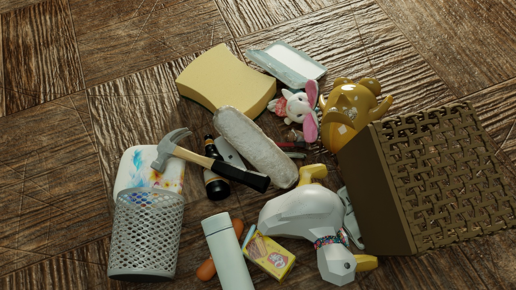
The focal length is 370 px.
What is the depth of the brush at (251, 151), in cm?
94.0
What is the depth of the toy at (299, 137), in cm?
99.8
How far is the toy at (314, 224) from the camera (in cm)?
81.3
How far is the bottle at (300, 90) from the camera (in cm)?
106.3
